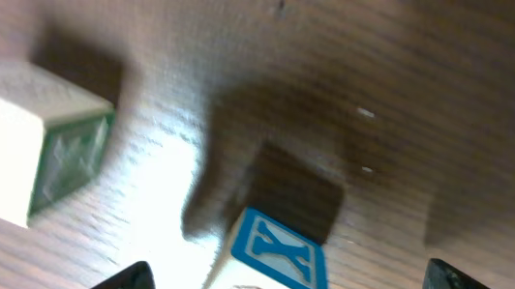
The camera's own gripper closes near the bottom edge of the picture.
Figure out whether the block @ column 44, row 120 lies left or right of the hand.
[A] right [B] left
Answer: B
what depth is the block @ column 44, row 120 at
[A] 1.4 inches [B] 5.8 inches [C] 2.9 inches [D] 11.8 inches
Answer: C
